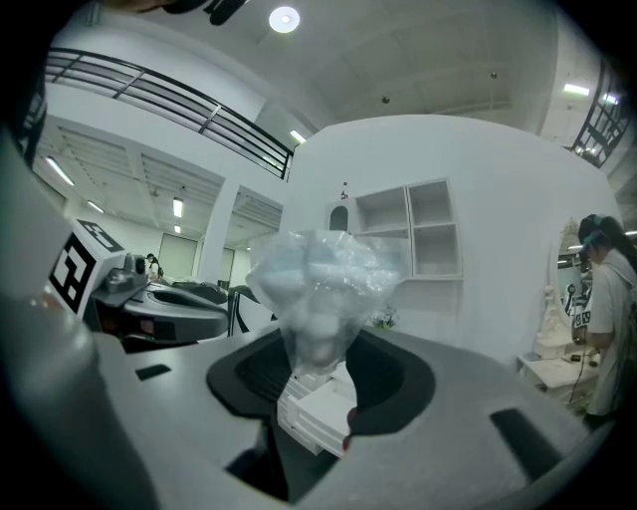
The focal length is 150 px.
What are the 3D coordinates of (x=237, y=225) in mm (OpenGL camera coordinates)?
(-2441, 724, -3982)

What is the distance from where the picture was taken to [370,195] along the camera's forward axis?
111.8 centimetres

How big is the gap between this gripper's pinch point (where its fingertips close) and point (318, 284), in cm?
4.1

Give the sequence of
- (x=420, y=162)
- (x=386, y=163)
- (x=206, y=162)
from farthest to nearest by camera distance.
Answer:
(x=206, y=162) → (x=386, y=163) → (x=420, y=162)

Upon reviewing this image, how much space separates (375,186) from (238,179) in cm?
175.9

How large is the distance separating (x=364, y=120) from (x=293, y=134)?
2.327m

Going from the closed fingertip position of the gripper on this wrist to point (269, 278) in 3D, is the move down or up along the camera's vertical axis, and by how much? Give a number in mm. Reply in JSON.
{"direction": "up", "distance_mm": 35}

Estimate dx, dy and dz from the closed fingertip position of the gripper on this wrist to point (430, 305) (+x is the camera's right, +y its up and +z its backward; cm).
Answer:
(77.0, -33.1, -77.5)

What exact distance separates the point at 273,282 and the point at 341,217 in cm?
118.9

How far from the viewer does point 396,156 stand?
1226mm

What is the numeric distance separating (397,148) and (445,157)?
47.8cm

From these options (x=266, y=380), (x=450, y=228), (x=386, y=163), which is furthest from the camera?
(x=386, y=163)

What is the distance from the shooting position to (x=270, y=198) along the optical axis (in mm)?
2187

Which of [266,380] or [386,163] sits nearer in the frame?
[266,380]

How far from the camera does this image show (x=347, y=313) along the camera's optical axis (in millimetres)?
82

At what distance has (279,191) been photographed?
231.8 centimetres

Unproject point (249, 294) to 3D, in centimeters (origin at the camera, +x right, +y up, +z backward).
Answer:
(-65.0, -39.4, -124.3)

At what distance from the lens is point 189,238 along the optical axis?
5.056 metres

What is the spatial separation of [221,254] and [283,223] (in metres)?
0.992

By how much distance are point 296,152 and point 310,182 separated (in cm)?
112.4

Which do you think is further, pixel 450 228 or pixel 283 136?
pixel 283 136

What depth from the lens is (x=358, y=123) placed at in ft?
5.511

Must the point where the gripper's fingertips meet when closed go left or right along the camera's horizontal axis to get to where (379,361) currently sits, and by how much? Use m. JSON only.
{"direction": "right", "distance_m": 0.038}

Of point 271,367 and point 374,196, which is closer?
point 271,367

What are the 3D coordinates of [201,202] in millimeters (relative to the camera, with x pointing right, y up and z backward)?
(-2541, 1014, -2597)

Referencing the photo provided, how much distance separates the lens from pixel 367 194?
1.117 metres

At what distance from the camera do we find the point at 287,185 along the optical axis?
7.968 feet
